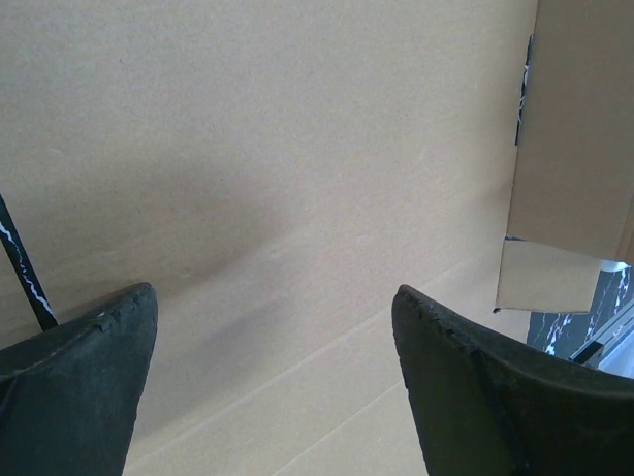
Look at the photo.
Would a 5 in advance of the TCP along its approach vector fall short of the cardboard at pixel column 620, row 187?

no

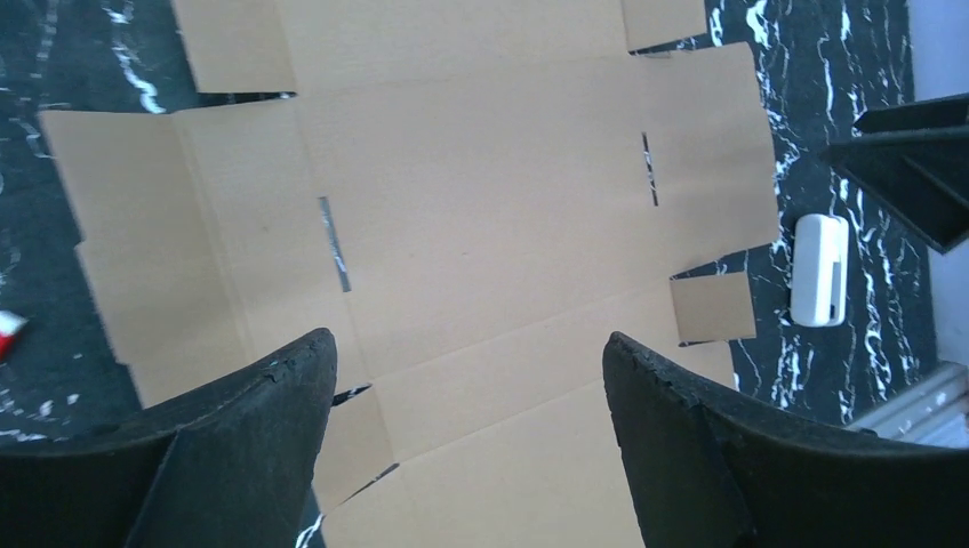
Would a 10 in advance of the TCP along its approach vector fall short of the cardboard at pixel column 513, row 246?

no

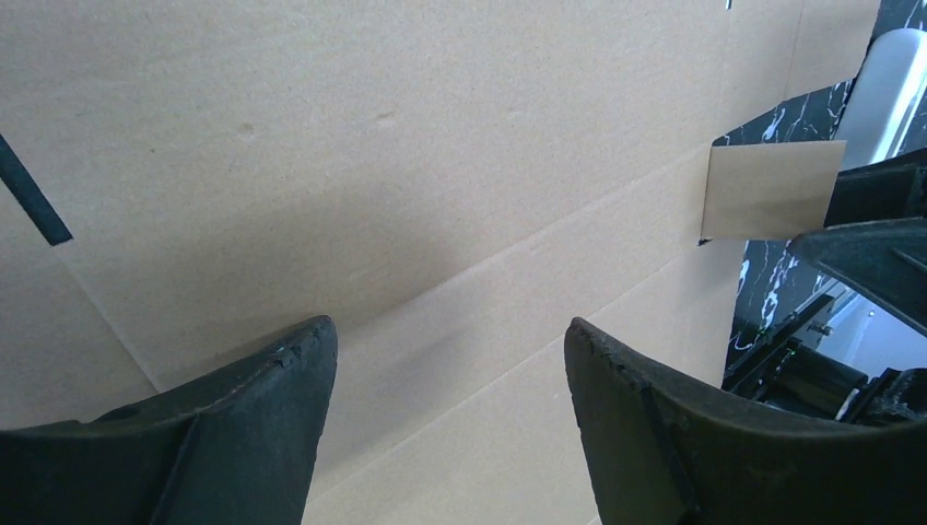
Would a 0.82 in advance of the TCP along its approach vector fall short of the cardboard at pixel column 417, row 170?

yes

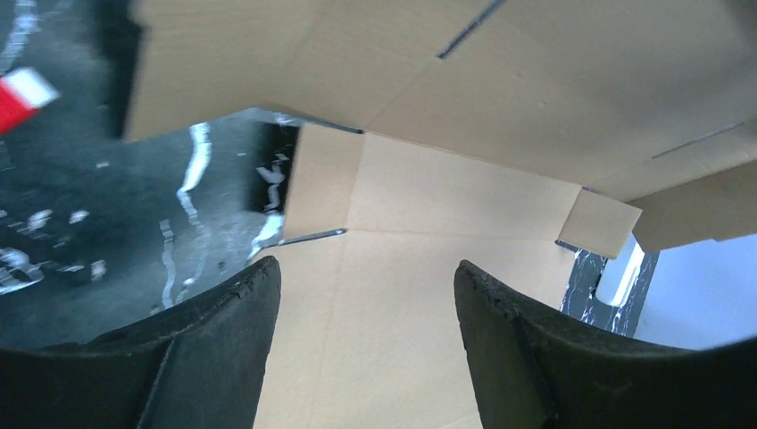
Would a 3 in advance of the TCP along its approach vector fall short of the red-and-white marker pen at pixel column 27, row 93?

no

